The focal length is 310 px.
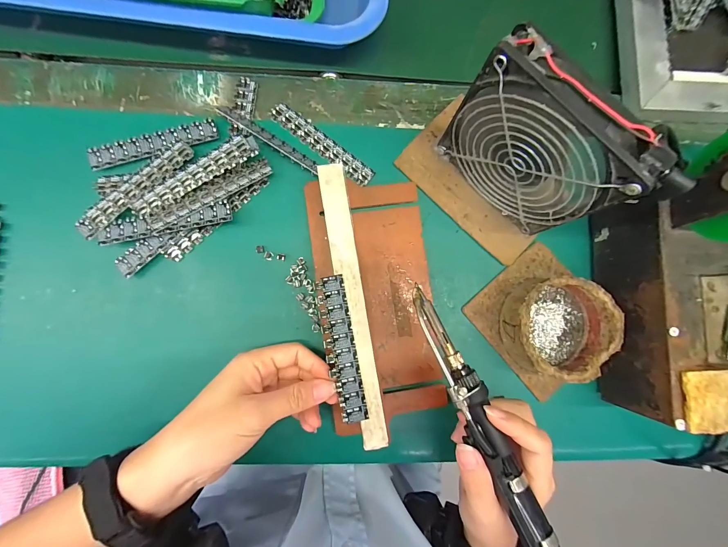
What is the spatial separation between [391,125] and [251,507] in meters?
0.381

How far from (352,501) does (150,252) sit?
0.883 ft

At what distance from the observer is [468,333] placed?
28.4cm

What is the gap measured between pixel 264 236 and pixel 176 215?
0.230 ft

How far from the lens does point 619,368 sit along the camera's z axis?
10.26 inches

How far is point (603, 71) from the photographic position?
1.057 feet

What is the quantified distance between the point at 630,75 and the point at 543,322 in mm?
258

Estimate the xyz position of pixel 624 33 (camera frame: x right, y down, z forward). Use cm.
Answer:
(26.1, -24.0, 31.1)

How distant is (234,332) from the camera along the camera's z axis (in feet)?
0.896

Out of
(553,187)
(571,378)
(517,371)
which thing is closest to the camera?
(553,187)

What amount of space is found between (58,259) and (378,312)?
0.901 ft

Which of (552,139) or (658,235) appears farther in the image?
(658,235)

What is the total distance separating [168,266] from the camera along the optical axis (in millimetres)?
268

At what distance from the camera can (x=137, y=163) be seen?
0.269 metres

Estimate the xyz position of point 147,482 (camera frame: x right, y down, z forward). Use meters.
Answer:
(-0.126, 0.121, 0.180)

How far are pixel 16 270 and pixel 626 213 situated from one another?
1.690 feet

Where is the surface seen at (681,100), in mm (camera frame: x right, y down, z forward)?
(294, -160, 287)

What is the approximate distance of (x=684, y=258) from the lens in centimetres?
22.7

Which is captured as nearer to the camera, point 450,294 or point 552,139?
point 552,139

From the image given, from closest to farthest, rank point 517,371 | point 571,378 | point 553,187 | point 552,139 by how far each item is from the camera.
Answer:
point 552,139, point 553,187, point 571,378, point 517,371

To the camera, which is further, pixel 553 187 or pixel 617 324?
pixel 617 324

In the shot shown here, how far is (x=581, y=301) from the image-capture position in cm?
27.9

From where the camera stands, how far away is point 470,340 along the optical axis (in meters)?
0.283
